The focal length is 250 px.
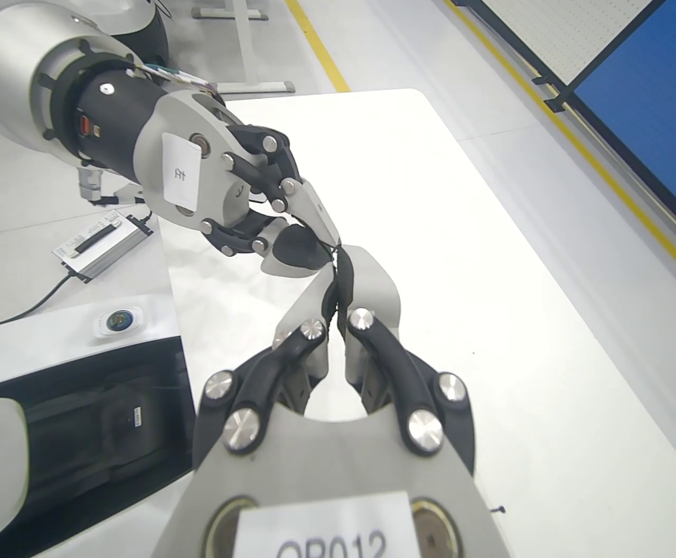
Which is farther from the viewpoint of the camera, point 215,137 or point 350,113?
point 350,113

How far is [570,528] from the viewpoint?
0.28 m

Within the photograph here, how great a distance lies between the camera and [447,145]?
0.51m

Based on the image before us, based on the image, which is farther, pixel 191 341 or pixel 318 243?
pixel 191 341

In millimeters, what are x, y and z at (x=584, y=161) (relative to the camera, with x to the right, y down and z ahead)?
(1596, -676, 1575)

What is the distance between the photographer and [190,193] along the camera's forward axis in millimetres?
136

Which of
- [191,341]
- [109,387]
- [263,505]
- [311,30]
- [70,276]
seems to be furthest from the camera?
[311,30]

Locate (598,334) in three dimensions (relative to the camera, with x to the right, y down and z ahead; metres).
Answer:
(1.219, 0.334, 1.133)

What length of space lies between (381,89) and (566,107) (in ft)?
4.66

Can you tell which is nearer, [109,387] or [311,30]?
[109,387]

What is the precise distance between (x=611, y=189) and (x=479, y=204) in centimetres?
182.2

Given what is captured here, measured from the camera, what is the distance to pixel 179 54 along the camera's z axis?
144.1 cm

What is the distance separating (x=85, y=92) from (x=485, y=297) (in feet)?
1.53

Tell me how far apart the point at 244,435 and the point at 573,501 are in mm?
474

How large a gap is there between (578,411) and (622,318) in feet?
4.46

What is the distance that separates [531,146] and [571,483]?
1889mm

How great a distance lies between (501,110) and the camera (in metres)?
1.66

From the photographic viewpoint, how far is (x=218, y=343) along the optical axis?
0.957 feet

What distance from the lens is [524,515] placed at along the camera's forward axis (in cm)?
28.2

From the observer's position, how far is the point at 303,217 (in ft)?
0.48

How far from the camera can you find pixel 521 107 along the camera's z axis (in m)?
1.71

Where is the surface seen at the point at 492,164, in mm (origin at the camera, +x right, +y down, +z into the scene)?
(912, -612, 1457)

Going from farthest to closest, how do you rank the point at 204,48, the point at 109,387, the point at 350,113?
the point at 204,48, the point at 109,387, the point at 350,113
